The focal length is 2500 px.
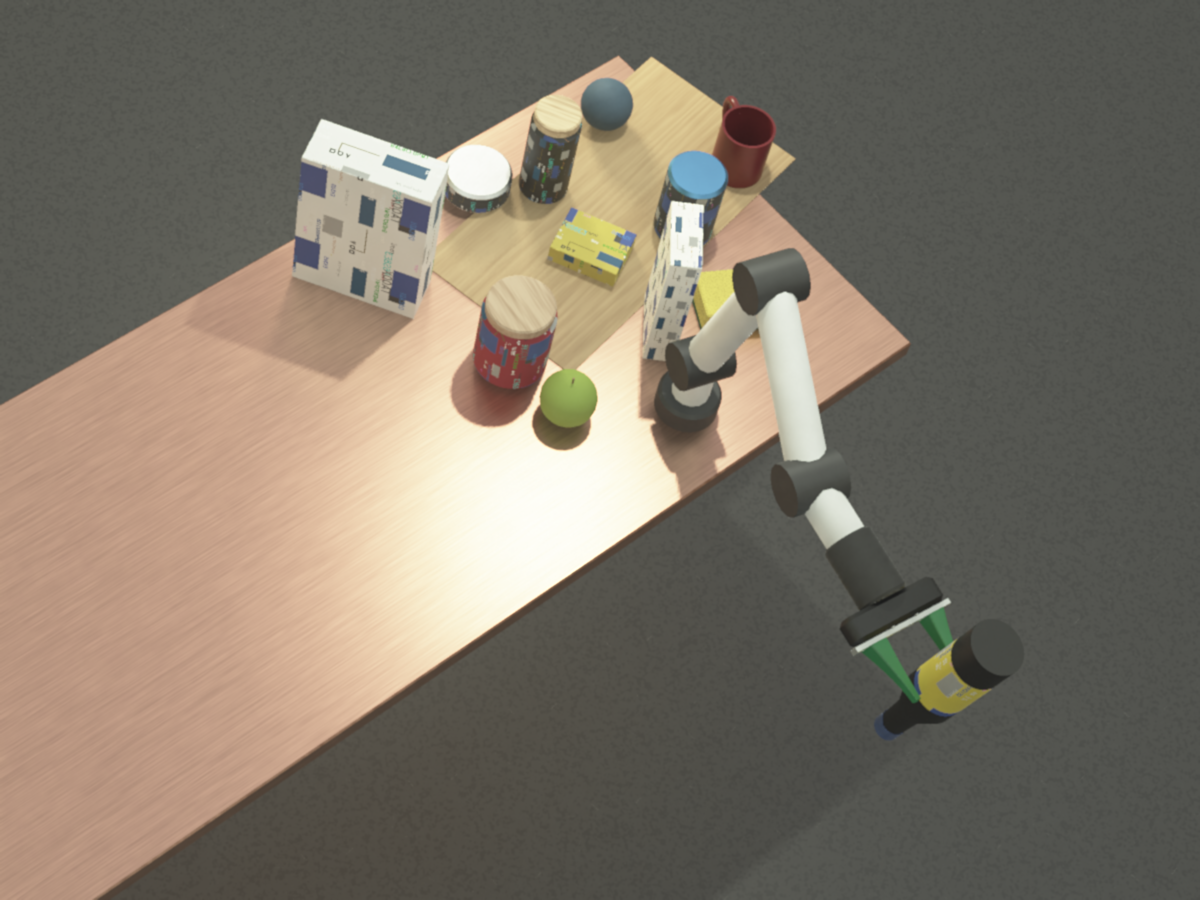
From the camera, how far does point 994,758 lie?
350.0cm

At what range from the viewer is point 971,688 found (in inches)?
97.45

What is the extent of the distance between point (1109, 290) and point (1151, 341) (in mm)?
110

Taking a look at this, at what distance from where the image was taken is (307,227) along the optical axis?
2.88 meters

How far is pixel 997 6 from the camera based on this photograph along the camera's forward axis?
4.28m

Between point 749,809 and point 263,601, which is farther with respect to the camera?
point 749,809

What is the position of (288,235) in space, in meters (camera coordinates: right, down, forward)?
(-0.473, -0.326, 3.796)

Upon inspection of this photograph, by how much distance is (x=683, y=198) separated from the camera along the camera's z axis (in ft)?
9.83

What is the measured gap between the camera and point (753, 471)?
12.125 ft

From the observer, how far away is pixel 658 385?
293.0 centimetres

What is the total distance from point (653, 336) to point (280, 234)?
3.381 ft

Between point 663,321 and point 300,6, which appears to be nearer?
point 663,321

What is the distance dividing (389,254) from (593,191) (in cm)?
34.2

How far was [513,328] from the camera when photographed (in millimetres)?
2835

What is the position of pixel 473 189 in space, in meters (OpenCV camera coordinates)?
(-0.154, -0.316, 3.036)

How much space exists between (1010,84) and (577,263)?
56.02 inches

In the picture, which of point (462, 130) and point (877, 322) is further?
point (462, 130)
